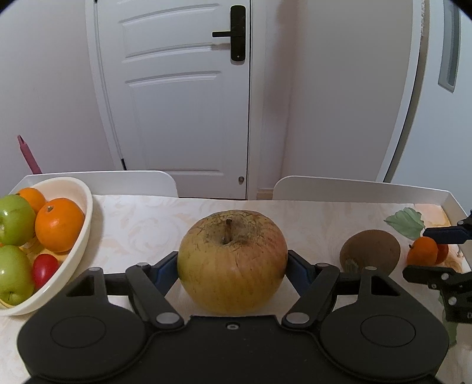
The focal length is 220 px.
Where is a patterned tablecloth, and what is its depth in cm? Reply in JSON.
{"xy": [142, 224], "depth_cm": 21.7}
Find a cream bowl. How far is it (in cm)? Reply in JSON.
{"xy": [87, 212], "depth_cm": 18.2}
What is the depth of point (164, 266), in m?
0.116
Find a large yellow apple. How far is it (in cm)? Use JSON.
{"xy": [232, 261], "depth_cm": 11.0}
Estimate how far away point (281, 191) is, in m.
0.230
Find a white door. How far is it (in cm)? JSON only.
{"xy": [177, 103], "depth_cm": 100.2}
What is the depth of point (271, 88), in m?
0.929
